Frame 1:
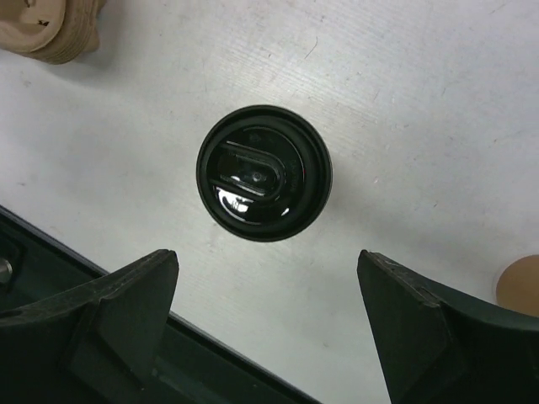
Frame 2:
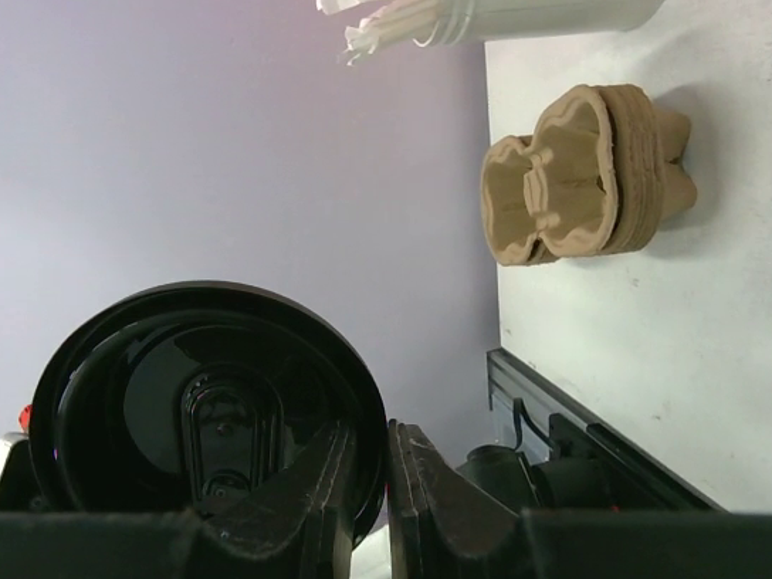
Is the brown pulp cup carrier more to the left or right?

right

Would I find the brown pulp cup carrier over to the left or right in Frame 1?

left

